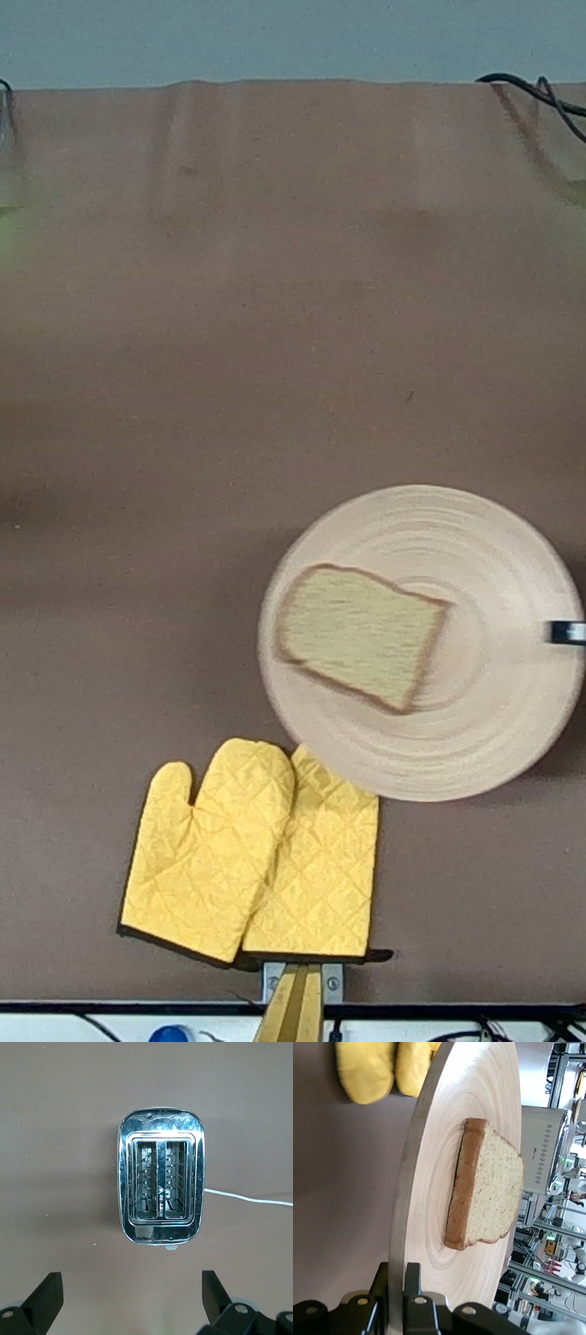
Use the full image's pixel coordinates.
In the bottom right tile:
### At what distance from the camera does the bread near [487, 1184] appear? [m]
Estimated at 0.262m.

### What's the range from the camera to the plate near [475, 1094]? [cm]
Approximately 23.7cm.

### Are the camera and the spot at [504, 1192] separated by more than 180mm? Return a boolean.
true

